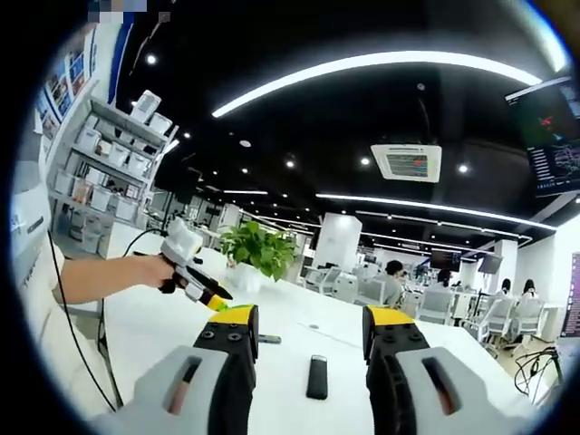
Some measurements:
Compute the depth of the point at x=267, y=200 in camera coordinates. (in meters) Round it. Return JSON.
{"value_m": 5.3}
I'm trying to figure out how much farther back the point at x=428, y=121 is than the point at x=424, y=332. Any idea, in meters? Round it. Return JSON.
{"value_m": 1.3}
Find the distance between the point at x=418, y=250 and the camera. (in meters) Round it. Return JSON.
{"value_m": 4.9}
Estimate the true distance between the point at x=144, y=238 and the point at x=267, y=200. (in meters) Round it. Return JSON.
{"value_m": 4.3}
